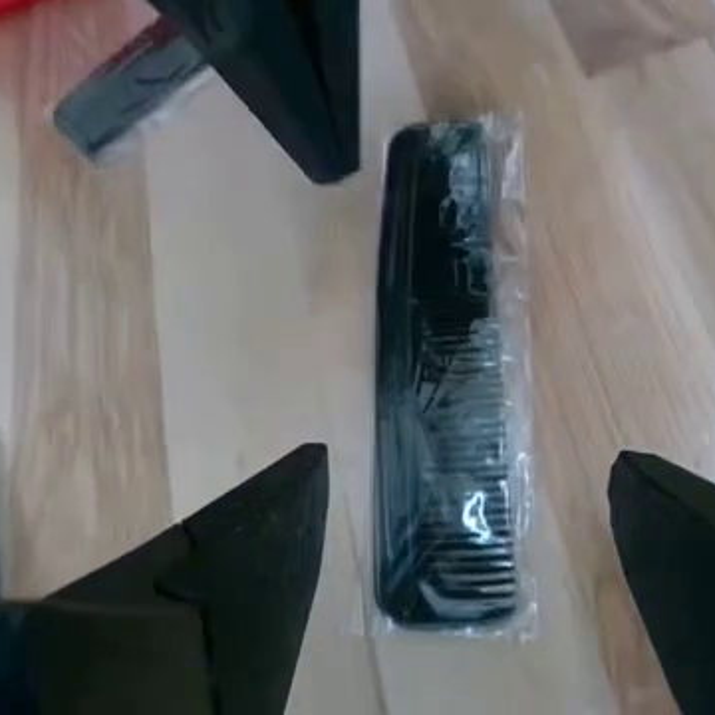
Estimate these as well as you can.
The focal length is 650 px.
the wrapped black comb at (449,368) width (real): 3.6 cm
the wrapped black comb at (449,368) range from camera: 15.0 cm
